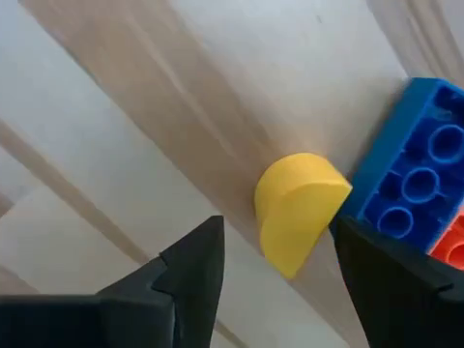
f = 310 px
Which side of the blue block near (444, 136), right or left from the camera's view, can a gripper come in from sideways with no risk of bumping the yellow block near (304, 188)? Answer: Right
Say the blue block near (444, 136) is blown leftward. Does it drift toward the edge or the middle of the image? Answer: The middle
